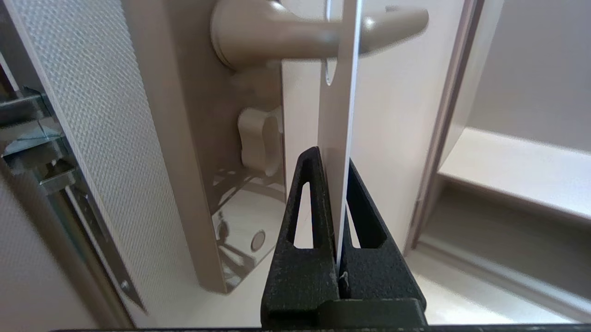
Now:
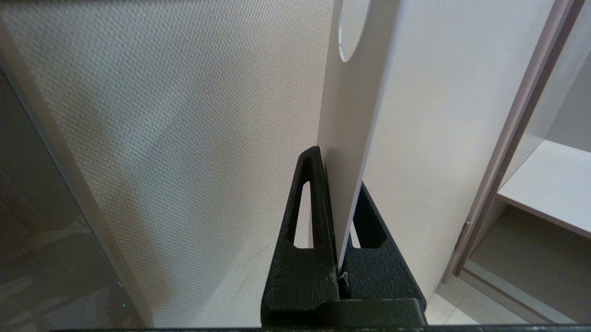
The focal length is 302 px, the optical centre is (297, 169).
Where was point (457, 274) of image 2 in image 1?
[414, 247]
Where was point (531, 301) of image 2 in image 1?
[473, 258]
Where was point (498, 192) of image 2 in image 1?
[438, 171]
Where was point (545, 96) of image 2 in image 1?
[462, 92]
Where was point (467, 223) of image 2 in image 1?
[418, 200]
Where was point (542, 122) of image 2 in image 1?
[463, 113]
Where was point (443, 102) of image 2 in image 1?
[398, 97]
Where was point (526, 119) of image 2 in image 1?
[451, 110]
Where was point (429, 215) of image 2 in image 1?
[393, 190]
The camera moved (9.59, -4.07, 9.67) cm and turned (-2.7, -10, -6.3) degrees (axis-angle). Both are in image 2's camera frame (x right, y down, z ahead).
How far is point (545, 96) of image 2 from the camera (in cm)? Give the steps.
Match in image 1: (462, 92)
Lens distortion: small
With the camera's turn undone = (462, 92) rotated by (2.7, 10, 6.3) degrees = (551, 90)
Disparity in x = 551 − 545 = 6 px, too small to triangulate
Depth by eye ≈ 76.0 cm
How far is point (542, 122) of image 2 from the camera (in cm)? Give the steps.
Match in image 1: (463, 113)
Lens distortion: small
With the camera's turn undone = (463, 113) rotated by (2.7, 10, 6.3) degrees = (549, 114)
Disparity in y = 114 − 122 = -8 px, too small to triangulate
Depth by eye ≈ 91.7 cm
